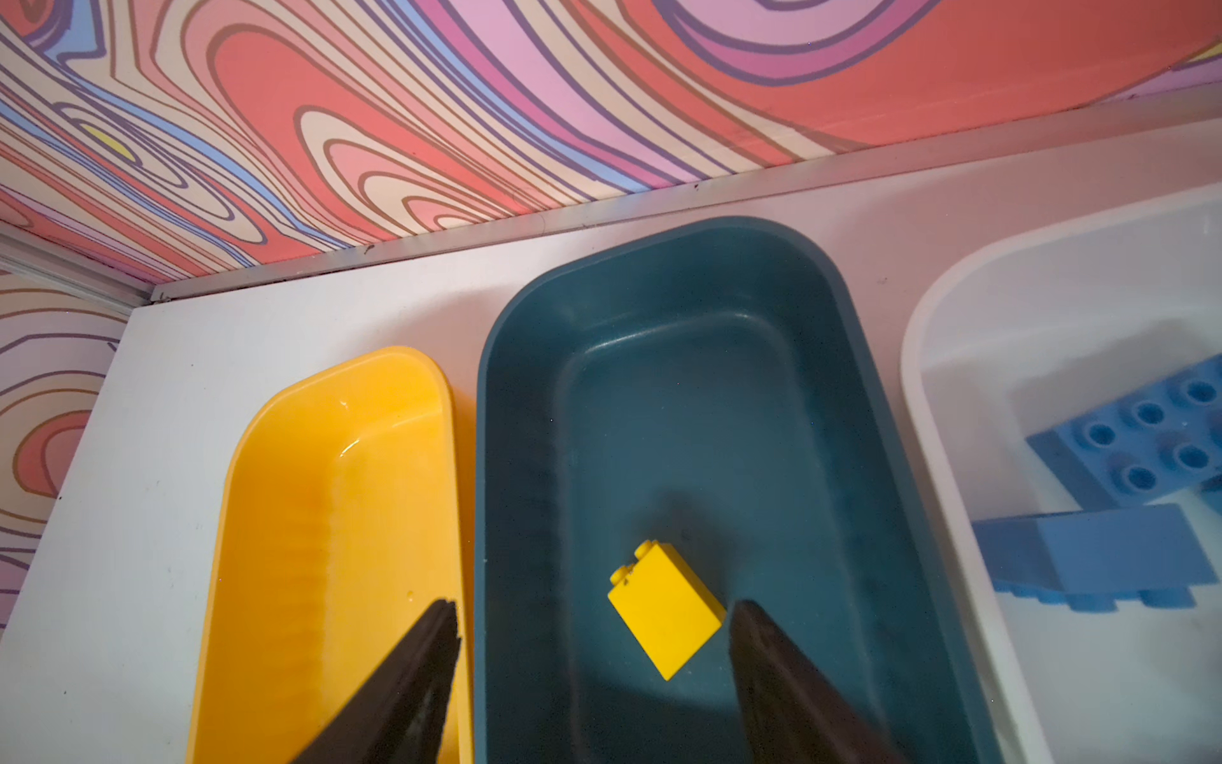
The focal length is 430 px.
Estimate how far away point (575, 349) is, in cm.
25.8
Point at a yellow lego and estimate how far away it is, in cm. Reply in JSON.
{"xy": [668, 608], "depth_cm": 18.1}
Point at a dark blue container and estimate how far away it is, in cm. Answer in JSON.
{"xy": [685, 415], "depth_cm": 23.4}
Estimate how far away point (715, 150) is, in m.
0.279
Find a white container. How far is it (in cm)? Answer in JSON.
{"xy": [1079, 309], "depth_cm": 17.4}
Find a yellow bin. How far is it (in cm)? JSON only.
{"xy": [341, 526], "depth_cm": 29.5}
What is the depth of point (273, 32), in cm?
24.3
